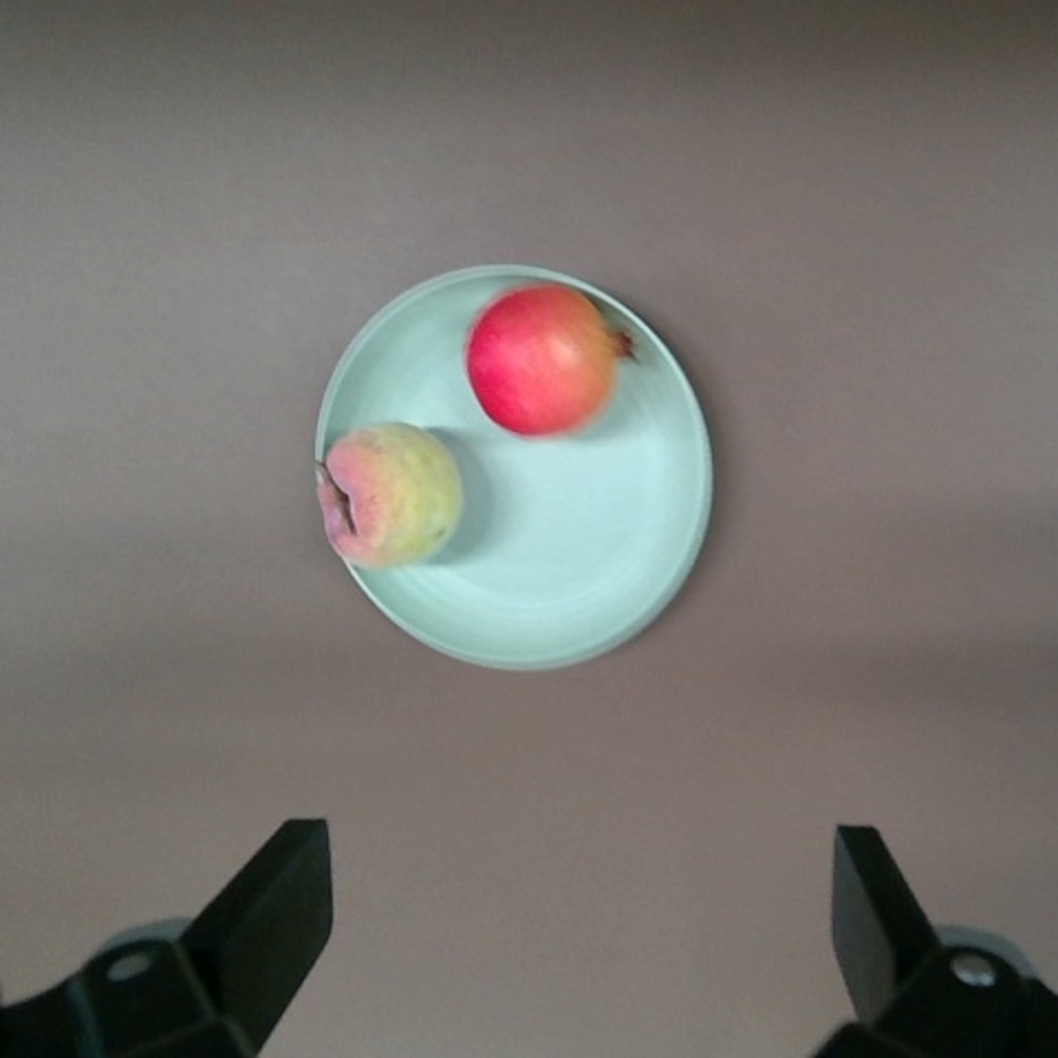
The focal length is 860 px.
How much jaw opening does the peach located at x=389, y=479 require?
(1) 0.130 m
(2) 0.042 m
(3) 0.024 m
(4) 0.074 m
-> (4) 0.074 m
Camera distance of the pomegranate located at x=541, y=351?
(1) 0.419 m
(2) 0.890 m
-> (1) 0.419 m
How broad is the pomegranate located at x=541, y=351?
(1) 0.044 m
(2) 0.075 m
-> (2) 0.075 m
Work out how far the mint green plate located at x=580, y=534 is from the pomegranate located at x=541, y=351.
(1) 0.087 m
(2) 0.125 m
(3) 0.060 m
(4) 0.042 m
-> (2) 0.125 m
